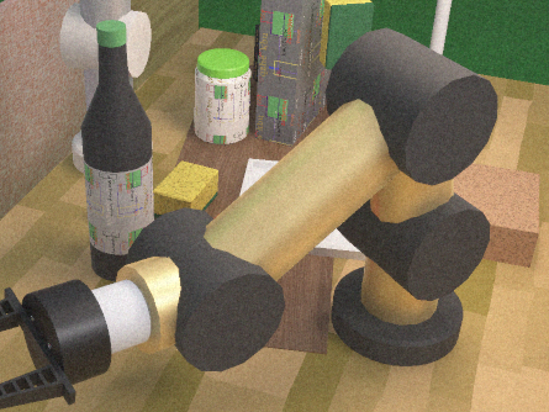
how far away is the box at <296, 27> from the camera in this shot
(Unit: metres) 1.202 metres.
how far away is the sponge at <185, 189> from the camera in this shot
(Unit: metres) 1.119 metres.
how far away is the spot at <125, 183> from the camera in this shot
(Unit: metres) 0.948 metres.
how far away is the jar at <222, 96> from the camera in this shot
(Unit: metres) 1.246 metres.
